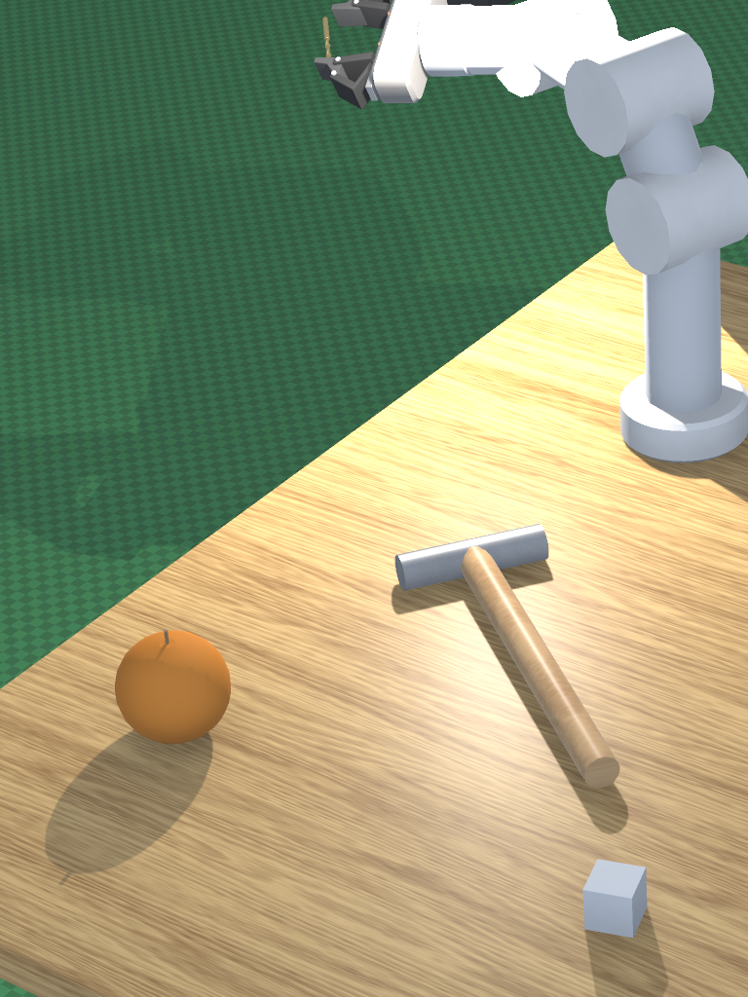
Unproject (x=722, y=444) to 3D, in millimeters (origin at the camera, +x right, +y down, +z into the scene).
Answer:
(268, -42, 2297)

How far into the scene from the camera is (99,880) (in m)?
1.92

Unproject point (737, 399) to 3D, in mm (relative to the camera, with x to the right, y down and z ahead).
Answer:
(282, -77, 2310)

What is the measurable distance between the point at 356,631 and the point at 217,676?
0.525 ft

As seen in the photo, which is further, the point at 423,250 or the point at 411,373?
the point at 423,250

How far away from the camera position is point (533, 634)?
2076mm

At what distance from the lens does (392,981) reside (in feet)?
5.95

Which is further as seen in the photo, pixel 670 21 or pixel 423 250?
pixel 670 21

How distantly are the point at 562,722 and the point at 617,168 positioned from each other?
2284mm

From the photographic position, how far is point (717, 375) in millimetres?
2297

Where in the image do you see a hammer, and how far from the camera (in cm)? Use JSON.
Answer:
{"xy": [517, 632], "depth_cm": 207.9}

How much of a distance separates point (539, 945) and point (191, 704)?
1.017ft

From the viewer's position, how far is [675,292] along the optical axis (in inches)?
88.36

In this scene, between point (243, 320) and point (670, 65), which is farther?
point (243, 320)

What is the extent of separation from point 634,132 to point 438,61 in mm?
372

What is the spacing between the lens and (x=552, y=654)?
2.10m

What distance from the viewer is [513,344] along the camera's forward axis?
8.148 ft

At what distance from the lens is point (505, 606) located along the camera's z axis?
2.11 metres
